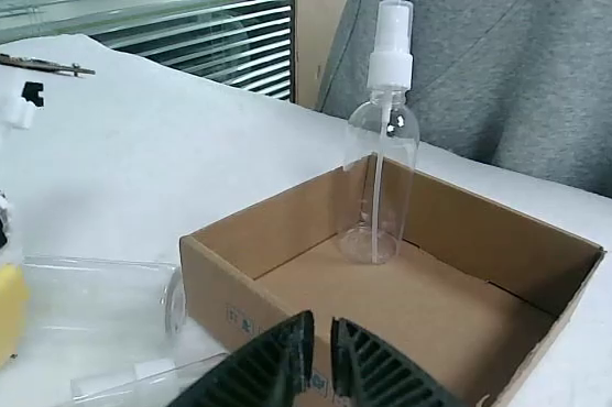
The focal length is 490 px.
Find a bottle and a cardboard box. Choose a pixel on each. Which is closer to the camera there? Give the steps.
Bottle: pixel (382, 127), depth ~ 26.6 cm
Cardboard box: pixel (480, 290), depth ~ 30.7 cm
Comparison: 26.6 < 30.7
Closer: bottle
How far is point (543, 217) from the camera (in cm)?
38.9
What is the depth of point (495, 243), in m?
0.289
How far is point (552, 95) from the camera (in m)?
0.393
